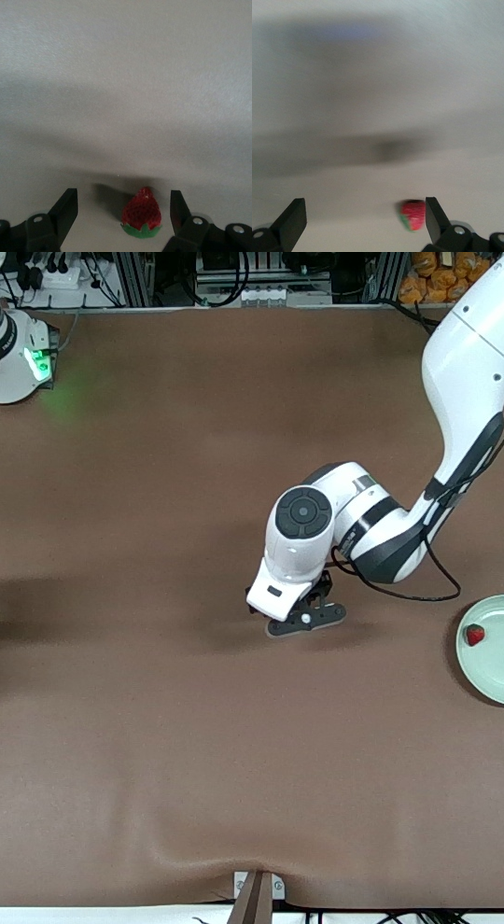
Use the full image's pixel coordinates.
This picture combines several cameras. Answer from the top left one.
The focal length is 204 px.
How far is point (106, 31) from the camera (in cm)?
15.3
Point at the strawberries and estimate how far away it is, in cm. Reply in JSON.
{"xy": [143, 214], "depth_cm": 15.6}
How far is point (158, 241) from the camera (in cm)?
18.0
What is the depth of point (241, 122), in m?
0.166
